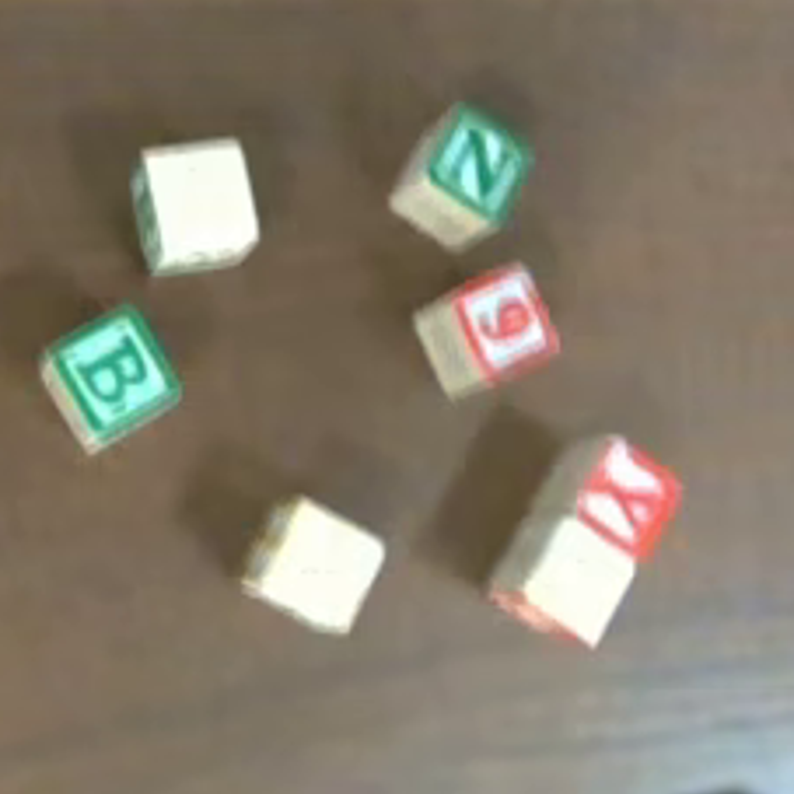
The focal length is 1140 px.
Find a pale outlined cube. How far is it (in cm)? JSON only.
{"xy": [190, 197], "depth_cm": 34.2}
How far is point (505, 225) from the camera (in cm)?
40.3
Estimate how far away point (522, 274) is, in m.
0.37
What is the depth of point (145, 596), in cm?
36.5
